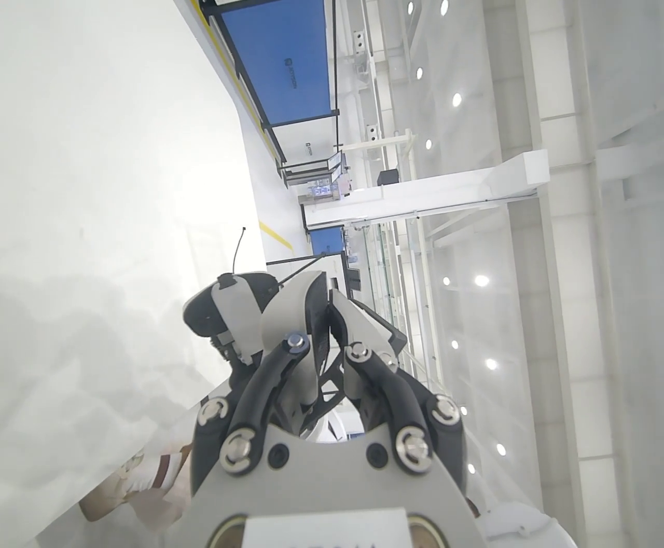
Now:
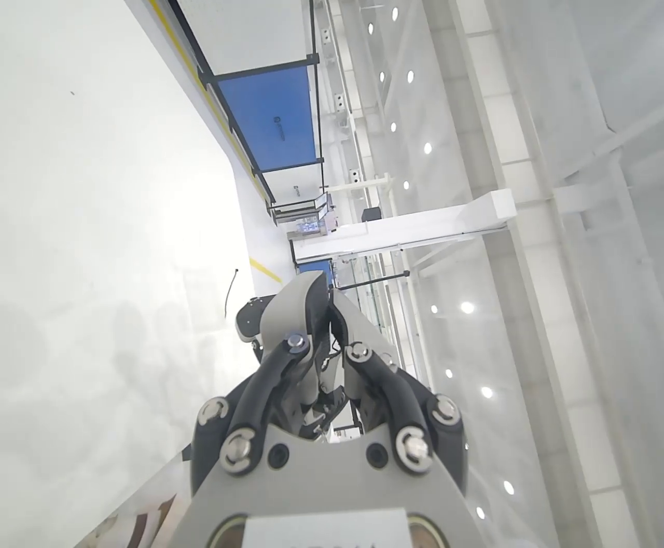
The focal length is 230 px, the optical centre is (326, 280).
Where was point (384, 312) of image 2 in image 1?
[394, 282]
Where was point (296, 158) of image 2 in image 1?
[309, 110]
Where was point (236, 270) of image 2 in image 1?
[244, 228]
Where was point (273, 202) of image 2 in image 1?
[283, 162]
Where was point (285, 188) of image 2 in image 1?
[296, 145]
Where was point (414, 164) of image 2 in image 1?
[439, 119]
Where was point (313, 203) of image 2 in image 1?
[326, 164]
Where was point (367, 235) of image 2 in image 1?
[382, 200]
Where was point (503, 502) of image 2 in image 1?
[494, 461]
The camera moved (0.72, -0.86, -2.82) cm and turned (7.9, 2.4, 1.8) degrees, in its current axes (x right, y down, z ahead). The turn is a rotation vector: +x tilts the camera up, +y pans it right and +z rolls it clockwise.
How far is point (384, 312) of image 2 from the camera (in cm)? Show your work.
Same point in image 1: (394, 282)
Lens distortion: small
Corrected for the turn = (394, 282) rotated by (-7.9, -2.4, -1.8) degrees = (385, 312)
Shift in x = 385 − 384 = 1 px, too small to triangulate
Estimated depth ≈ 451.6 cm
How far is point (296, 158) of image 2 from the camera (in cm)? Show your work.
Same point in image 1: (309, 110)
Lens distortion: small
Corrected for the turn = (309, 110) rotated by (-7.9, -2.4, -1.8) degrees = (297, 155)
Shift in y = 155 − 158 = -3 px, too small to triangulate
Estimated depth ≈ 236.4 cm
